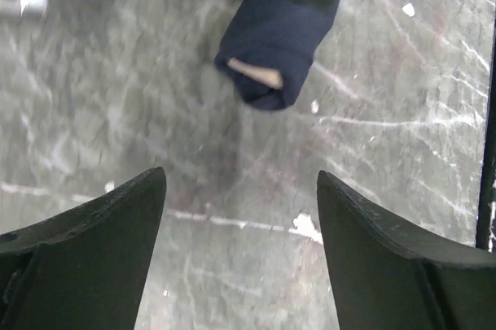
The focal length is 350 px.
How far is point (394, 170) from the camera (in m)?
0.246
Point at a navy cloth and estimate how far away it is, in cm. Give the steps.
Location: (278, 29)
Edges: (240, 9), (317, 46)
Size in the image = √((317 - 240)² + (46 - 9)²) = 85 px
Actual size ≈ 5.0 cm
Depth = focal length · actual size / size in the image = 350 · 5.0 / 85 = 20.6 cm
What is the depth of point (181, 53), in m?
0.231
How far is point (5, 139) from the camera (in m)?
0.209
